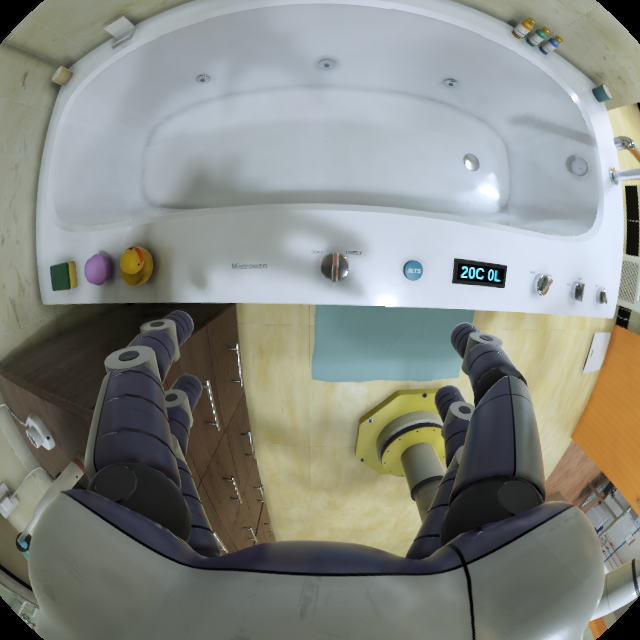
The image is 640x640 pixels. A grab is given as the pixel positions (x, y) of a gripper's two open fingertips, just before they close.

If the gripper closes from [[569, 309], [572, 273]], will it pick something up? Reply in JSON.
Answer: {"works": false, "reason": "slips"}

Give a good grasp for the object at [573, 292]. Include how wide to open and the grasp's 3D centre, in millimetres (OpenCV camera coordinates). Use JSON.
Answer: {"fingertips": [[574, 308], [576, 272]], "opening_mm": 88, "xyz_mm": [609, -69, 385]}

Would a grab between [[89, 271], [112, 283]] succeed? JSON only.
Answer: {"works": true}

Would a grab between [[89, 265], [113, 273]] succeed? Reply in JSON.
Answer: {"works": true}

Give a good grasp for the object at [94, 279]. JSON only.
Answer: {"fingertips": [[101, 248], [101, 289]]}

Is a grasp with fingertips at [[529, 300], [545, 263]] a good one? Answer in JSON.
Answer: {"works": true}

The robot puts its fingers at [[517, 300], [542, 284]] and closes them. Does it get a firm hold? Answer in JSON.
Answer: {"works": false, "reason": "finger_hits_object"}

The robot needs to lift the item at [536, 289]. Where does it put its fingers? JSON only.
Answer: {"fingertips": [[533, 296], [543, 271]]}

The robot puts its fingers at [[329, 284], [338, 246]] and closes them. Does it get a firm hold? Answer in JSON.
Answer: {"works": true}

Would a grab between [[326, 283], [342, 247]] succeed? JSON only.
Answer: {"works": true}

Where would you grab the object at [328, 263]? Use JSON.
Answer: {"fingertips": [[314, 273], [353, 257]]}

